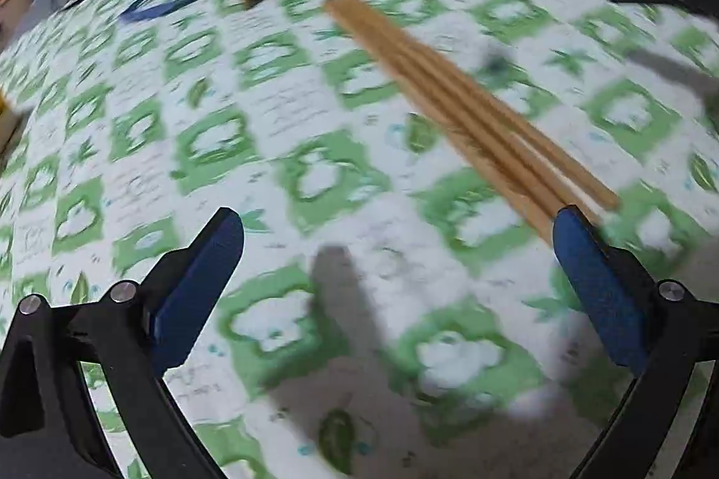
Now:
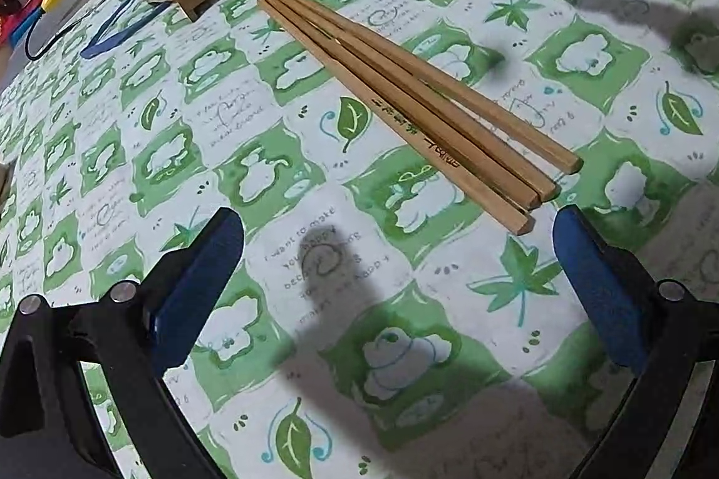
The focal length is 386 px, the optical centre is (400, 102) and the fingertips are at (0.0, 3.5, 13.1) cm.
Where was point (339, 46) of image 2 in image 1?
[408, 63]
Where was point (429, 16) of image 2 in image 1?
[493, 51]
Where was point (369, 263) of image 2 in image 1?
[430, 271]
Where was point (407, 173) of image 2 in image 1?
[470, 192]
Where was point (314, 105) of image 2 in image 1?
[381, 116]
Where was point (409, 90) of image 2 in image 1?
[475, 117]
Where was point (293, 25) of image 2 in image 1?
[360, 34]
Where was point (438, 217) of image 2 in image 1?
[497, 236]
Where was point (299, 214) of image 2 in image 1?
[362, 218]
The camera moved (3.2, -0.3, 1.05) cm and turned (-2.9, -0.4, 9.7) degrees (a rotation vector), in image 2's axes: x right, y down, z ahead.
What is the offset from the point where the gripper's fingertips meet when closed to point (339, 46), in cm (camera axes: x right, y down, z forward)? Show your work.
In image 1: (408, 63)
Lens distortion: small
With the camera's turn undone = (408, 63) rotated by (2.9, 0.4, -9.7) degrees = (402, 42)
Shift in x = 402 − 339 = 63 px
Pixels from centre = 402 − 400 = 2 px
Depth = (focal length × move right − pixels from centre × move ahead) / shift = (386 × 3.2 − 2 × 1.05) / 63 = (1235.2 − 2.1) / 63 = 1233.1 / 63 = 19.6 cm
Right of the camera = (x − centre x) × depth / focal length = (339 − 400) × 19.6 / 386 = -3.1 cm
Down from the camera = (y − centre y) × depth / focal length = (46 − 102) × 19.6 / 386 = -2.8 cm
Offset = (right, down, depth) − fingertips = (-3.1, -2.8, 19.6) − (0.0, 3.5, 13.1) = (-3.1, -6.3, 6.5) cm
Between the fingers? no
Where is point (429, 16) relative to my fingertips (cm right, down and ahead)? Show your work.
In image 1: (493, 51)
Lens distortion: small
With the camera's turn undone = (493, 51) rotated by (2.9, 0.4, -9.7) degrees = (485, 16)
Shift in x = 485 − 429 = 56 px
Pixels from centre = 485 − 400 = 85 px
Depth = (focal length × move right − pixels from centre × move ahead) / shift = (386 × 3.2 − 85 × 1.05) / 56 = (1235.2 − 89.25) / 56 = 1145.95 / 56 = 20.5 cm
Right of the camera = (x − centre x) × depth / focal length = (429 − 400) × 20.5 / 386 = 1.5 cm
Down from the camera = (y − centre y) × depth / focal length = (16 − 102) × 20.5 / 386 = -4.6 cm
Offset = (right, down, depth) − fingertips = (1.5, -4.6, 20.5) − (0.0, 3.5, 13.1) = (1.5, -8.1, 7.4) cm
Between the fingers? no
